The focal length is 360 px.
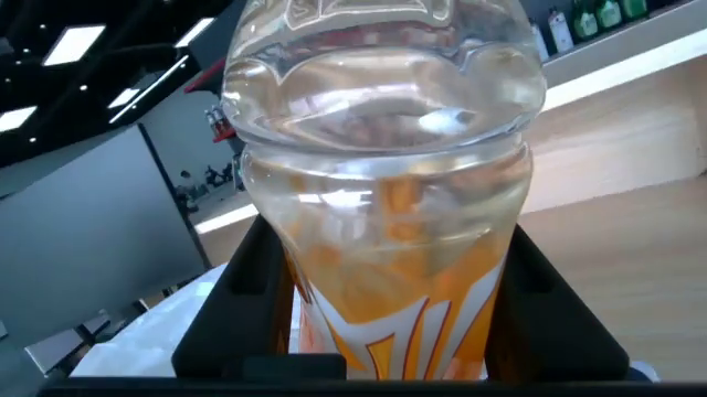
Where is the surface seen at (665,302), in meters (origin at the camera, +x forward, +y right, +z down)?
(0.300, 0.262, 0.088)

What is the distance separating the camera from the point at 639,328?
0.292 m

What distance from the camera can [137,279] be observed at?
0.679 meters

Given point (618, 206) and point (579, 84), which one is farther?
point (618, 206)

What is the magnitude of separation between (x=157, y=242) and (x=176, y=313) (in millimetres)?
378

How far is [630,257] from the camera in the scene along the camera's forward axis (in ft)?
1.187

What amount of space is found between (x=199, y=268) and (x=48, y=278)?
352 mm

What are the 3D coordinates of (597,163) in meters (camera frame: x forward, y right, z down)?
(0.438, 0.299, -0.042)

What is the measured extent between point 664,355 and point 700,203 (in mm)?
203

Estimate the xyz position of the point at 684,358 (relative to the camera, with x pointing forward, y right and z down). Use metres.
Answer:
(0.255, 0.235, 0.114)

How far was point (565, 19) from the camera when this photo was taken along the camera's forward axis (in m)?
0.468

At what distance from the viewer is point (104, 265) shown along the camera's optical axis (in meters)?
0.688

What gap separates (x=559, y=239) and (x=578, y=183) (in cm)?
8.3

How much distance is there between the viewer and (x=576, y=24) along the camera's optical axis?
0.463 meters

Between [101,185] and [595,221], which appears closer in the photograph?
[595,221]

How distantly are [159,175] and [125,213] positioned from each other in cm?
10.6

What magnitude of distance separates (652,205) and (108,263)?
2.824 feet

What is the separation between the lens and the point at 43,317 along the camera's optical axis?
748mm

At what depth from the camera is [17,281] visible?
0.736m

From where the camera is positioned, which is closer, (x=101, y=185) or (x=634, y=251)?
(x=634, y=251)

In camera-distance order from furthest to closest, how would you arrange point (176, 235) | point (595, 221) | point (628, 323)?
1. point (176, 235)
2. point (595, 221)
3. point (628, 323)

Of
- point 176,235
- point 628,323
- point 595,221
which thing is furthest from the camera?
point 176,235

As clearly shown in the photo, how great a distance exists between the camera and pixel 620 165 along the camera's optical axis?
42.8 centimetres
